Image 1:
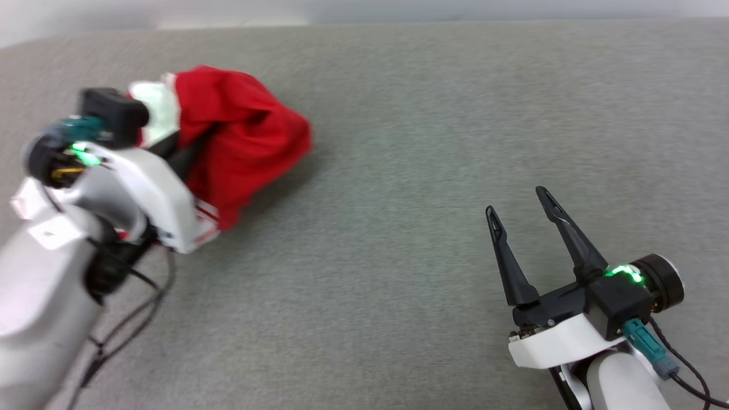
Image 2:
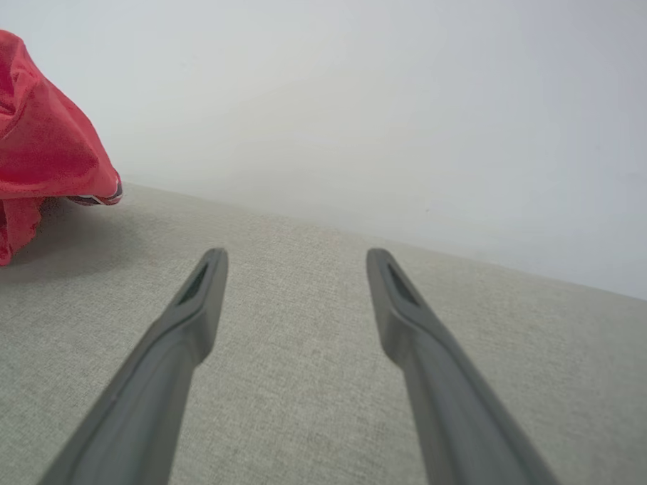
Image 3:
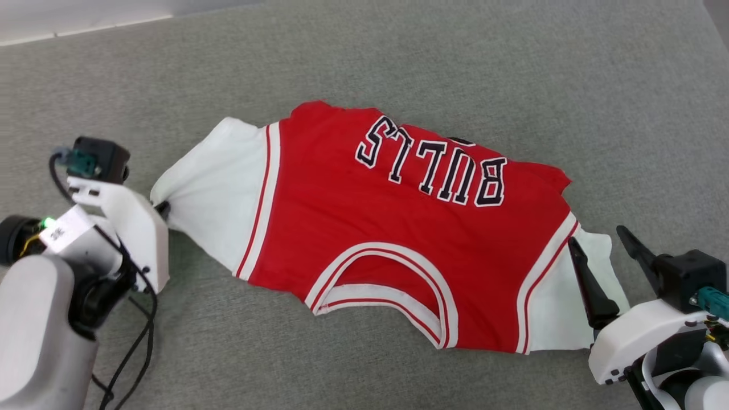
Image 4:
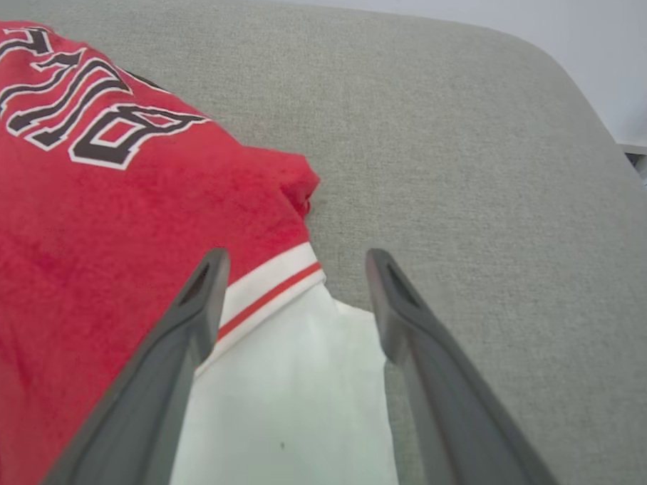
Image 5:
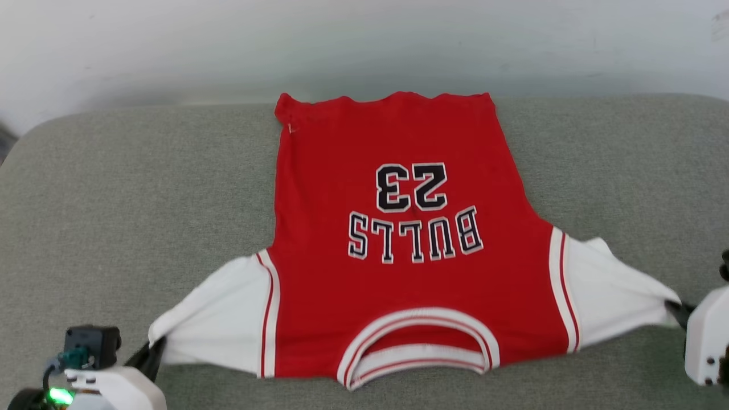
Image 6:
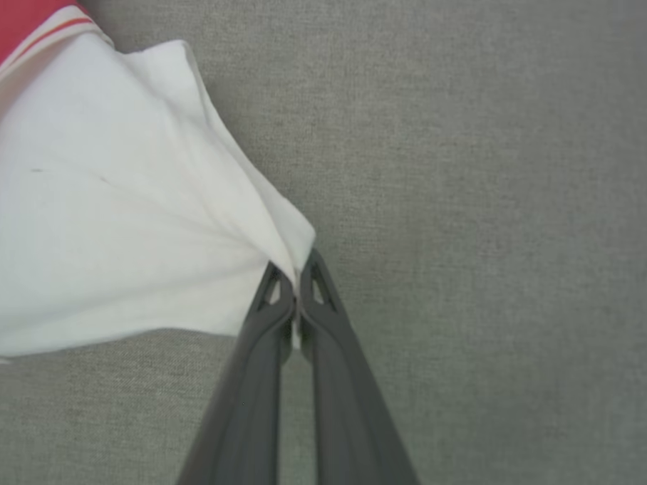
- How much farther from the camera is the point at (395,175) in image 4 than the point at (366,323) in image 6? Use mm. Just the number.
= 68
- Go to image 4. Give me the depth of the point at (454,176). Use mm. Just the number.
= 235
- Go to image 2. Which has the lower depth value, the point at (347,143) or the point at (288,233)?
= point at (288,233)
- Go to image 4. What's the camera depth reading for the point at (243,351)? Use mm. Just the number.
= 144
